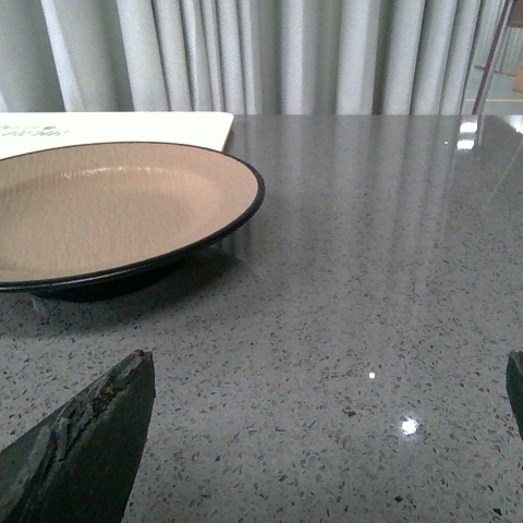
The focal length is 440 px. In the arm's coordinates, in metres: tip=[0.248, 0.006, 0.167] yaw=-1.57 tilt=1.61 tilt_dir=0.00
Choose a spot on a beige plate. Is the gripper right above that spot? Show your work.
Beige plate: at (77, 207)
Spot straight below the gripper: below the image
Offset right in the image ≈ -0.168 m
Offset up in the image ≈ 0.233 m
Image right, in the arm's axes = (cos(yaw), sin(yaw)) = (cos(-1.57), sin(-1.57)) = (0.001, -1.000)
Image up, in the arm's axes = (-sin(yaw), cos(yaw)) = (1.000, 0.001)
Move = offset right × image right + offset up × image up = -0.168 × (0.001, -1.000) + 0.233 × (1.000, 0.001) = (0.233, 0.168) m
Target = tip + move = (0.248, 0.006) + (0.233, 0.168) = (0.481, 0.174) m
Length of the move = √(0.233² + 0.168²) = 0.287 m
Lined up (within 0.02 m)? 0.287 ≥ 0.02, so no
